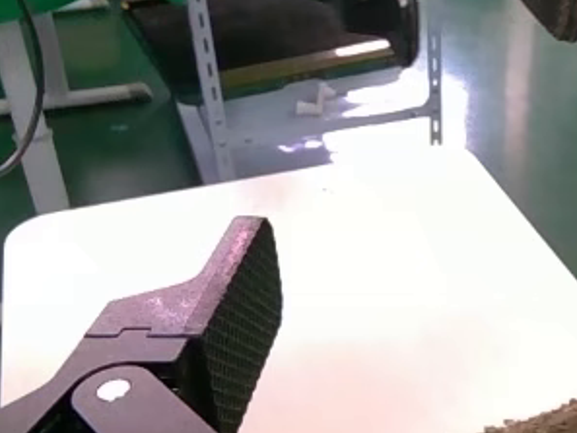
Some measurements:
farther one between point column 144, row 228 and point column 74, row 22 = point column 74, row 22
depth to point column 410, row 218 (cm) = 103.1
sensor-to-point column 475, row 212 distance (cm) = 103.2
point column 327, row 119 distance to camera (cm) = 180.9
farther from lens, point column 230, row 121 or point column 432, row 204 = point column 230, row 121
